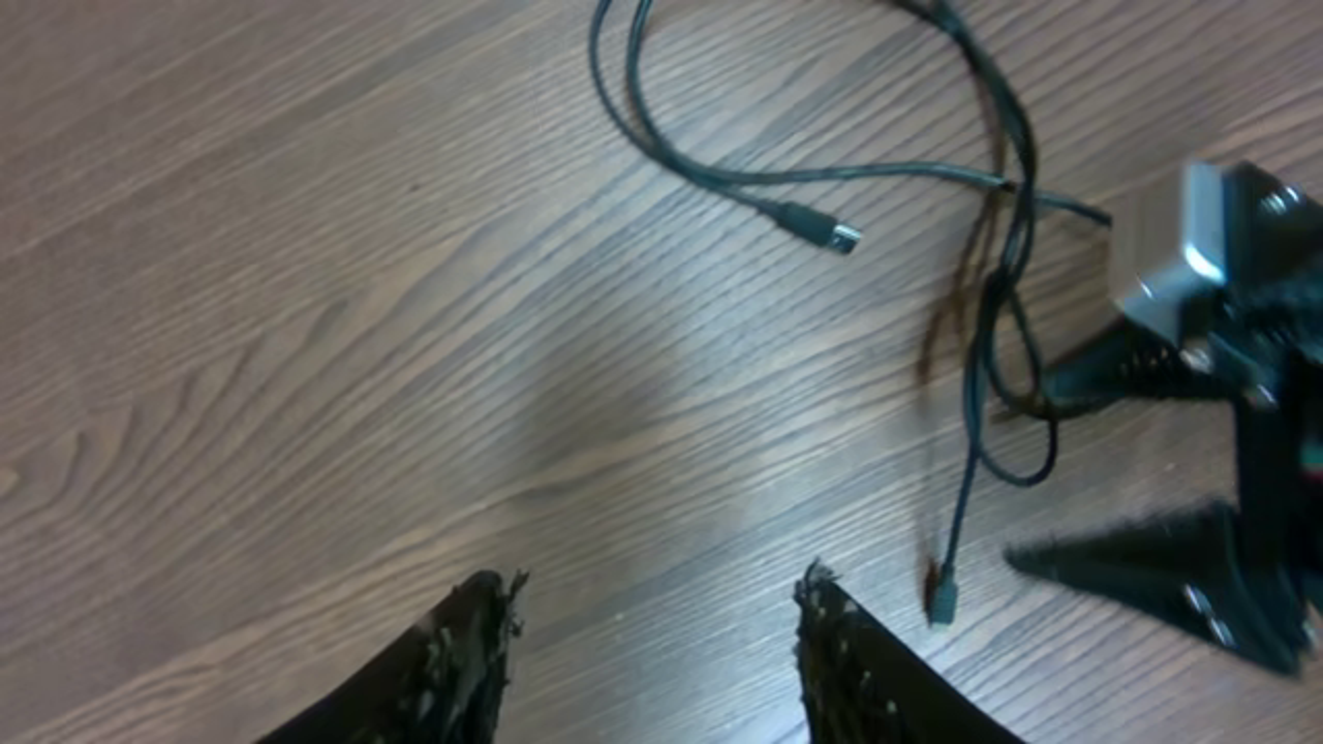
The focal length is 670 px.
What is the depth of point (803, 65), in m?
0.323
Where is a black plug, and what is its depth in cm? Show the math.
Location: (796, 218)
Edge pixels: (766, 208), (857, 242)
Size in pixels = √((857 - 766)² + (242 - 208)²) = 97 px
True size ≈ 4.7 cm
Distance from the camera = focal length · true size / size in pixels = 670 · 4.7 / 97 = 32.5 cm
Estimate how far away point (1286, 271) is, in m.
0.160
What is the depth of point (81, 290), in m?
0.328
